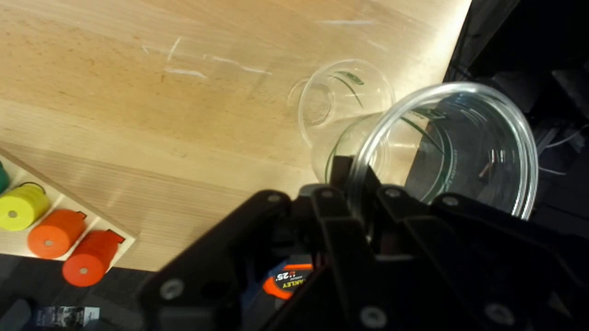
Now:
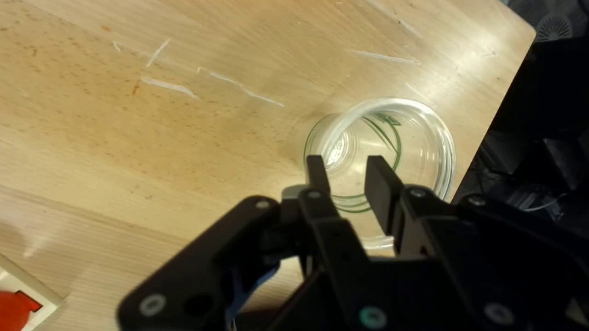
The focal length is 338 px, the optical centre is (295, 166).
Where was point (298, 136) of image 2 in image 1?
[287, 96]
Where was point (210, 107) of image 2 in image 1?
[217, 83]
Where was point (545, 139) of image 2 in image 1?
[553, 72]
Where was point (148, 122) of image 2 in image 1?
[175, 101]
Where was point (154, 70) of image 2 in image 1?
[173, 62]
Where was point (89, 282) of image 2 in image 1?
[153, 222]
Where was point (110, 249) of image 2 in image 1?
[164, 197]
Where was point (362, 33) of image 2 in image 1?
[325, 7]
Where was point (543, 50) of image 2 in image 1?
out of view
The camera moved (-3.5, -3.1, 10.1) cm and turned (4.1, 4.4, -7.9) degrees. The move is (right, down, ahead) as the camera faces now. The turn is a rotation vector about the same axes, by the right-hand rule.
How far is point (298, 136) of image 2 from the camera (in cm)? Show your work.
Same point in image 1: (287, 96)
Lens distortion: small
With the camera's turn undone = (287, 96) rotated by (-4.1, -4.4, 7.9) degrees = (269, 118)
Shift in x = 269 - 298 = -29 px
Pixels from centre = 269 - 295 = -26 px
Depth = (focal length · move right - pixels from centre · move ahead) / shift = (338 · (-3.5) - (-26) · 10.1) / (-29) = (-1183 - (-262.6)) / (-29) = -920.4 / (-29) = 31.7 cm
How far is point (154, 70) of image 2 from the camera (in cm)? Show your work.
Same point in image 1: (173, 62)
Lens distortion: small
With the camera's turn undone = (173, 62) rotated by (-4.1, -4.4, 7.9) degrees = (160, 68)
Shift in x = 160 - 154 = 6 px, too small to triangulate
Estimated depth ≈ 28.3 cm
